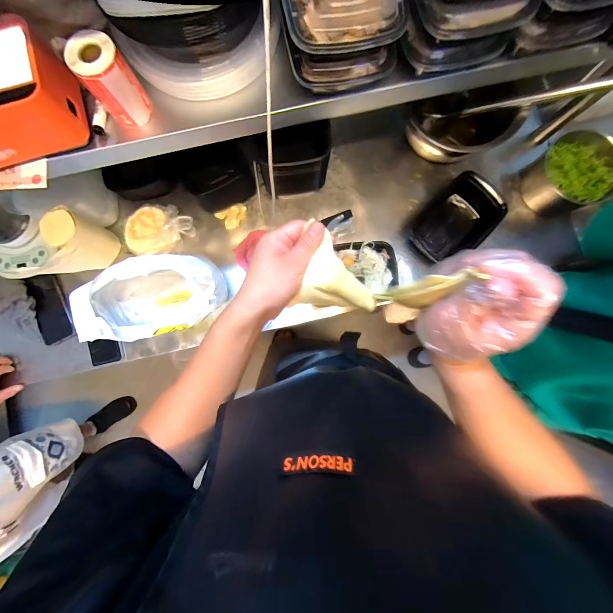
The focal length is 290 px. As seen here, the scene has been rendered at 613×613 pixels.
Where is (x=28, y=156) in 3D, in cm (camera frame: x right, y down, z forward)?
(-39.3, -21.2, 41.1)

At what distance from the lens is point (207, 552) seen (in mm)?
183

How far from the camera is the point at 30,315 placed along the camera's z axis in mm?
700

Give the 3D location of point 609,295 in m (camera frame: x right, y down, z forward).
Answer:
(0.416, -0.014, 0.399)

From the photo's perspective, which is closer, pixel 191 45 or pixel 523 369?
pixel 191 45

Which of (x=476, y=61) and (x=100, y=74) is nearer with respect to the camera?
(x=100, y=74)

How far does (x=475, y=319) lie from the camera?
0.763ft

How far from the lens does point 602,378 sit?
442 mm

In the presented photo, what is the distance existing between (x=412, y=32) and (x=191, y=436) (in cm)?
58.8

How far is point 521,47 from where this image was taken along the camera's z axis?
0.424m

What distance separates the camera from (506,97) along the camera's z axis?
0.647 m

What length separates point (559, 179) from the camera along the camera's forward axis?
2.239 feet

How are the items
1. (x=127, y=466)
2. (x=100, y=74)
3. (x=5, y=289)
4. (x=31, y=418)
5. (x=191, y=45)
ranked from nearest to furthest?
1. (x=127, y=466)
2. (x=100, y=74)
3. (x=191, y=45)
4. (x=5, y=289)
5. (x=31, y=418)

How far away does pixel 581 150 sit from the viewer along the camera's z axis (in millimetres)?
681

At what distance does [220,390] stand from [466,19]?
537mm

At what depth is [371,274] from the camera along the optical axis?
65.1 centimetres

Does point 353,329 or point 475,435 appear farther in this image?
point 353,329

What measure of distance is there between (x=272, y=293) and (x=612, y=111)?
3.685 ft

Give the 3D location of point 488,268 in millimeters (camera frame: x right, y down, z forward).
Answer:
(132, -27, 211)

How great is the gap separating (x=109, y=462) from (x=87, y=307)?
0.384 meters

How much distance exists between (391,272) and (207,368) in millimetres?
483

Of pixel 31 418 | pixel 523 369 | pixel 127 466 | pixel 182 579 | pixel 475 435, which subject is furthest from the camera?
pixel 31 418

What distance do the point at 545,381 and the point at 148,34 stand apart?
0.833 metres
